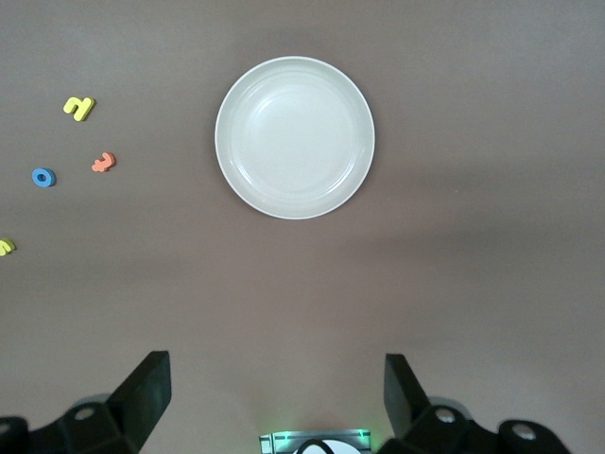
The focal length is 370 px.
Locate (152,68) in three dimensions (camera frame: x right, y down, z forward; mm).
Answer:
(-186, -196, 445)

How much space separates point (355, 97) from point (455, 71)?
0.129m

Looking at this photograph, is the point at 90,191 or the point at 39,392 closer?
the point at 90,191

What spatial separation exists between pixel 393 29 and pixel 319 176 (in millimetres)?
195

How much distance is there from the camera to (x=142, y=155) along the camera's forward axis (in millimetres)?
479

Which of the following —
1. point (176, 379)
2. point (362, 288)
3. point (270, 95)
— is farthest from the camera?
point (176, 379)

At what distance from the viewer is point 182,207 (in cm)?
50.3

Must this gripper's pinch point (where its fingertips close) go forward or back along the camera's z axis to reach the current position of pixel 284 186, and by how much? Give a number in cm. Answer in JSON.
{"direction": "forward", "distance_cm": 32.4}

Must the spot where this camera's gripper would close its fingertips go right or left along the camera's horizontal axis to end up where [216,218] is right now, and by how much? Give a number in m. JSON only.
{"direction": "left", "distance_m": 0.113}

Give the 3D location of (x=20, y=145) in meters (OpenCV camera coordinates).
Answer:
(-0.372, -0.109, 0.473)

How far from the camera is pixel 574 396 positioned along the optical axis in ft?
2.012

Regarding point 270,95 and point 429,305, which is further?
point 429,305

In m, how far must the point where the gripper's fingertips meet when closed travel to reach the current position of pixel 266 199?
0.340

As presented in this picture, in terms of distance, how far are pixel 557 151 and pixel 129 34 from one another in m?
0.561

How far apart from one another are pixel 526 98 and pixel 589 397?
20.36 inches

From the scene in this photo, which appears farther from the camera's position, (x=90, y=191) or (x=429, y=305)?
(x=429, y=305)

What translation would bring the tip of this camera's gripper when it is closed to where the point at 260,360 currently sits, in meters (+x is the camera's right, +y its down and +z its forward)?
(-0.061, 0.153, 0.424)

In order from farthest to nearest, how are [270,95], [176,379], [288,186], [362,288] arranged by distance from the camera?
1. [176,379]
2. [362,288]
3. [288,186]
4. [270,95]

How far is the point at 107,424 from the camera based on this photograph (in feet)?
0.337

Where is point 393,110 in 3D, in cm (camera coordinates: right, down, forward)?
(11.2, -14.9, 46.1)

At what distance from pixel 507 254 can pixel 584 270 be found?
123mm

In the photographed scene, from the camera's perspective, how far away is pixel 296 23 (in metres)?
0.429

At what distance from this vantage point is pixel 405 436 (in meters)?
0.096

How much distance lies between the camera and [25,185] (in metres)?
0.491

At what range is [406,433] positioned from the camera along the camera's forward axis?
100 millimetres

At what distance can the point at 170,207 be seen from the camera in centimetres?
50.2
